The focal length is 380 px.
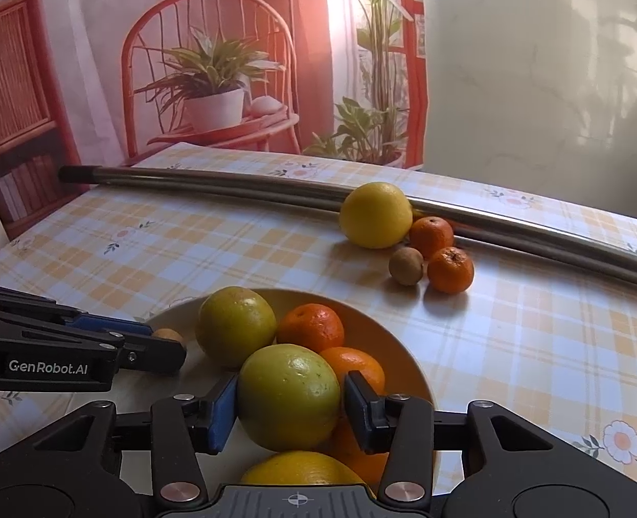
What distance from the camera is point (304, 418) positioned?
11.5 centimetres

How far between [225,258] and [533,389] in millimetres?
267

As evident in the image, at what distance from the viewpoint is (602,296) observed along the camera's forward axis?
0.26 meters

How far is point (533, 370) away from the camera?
0.21 metres

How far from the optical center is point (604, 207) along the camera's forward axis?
3.788 ft

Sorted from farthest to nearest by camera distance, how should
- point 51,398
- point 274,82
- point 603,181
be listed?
point 603,181 > point 274,82 > point 51,398

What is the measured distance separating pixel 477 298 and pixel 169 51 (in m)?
0.74

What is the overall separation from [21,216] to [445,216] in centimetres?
76.8

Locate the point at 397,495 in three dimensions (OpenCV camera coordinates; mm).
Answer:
(14, 40, 55)

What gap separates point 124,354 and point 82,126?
675mm

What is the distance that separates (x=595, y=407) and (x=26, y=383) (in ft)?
0.97

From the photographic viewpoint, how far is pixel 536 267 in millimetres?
298

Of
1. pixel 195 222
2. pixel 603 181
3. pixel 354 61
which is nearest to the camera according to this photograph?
pixel 195 222

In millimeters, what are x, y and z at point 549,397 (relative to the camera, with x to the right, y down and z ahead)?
(143, 80, 191)

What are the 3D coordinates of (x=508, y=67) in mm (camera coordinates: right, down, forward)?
(662, -671, 1085)

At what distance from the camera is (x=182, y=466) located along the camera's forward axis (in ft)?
0.20

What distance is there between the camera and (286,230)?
0.37 meters

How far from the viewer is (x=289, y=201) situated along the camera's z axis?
0.40m

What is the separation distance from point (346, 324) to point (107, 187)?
0.47 metres

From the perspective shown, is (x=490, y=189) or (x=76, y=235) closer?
(x=76, y=235)

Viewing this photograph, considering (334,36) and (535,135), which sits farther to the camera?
(535,135)

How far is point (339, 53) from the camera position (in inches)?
35.66

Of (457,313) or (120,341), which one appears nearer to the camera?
(120,341)
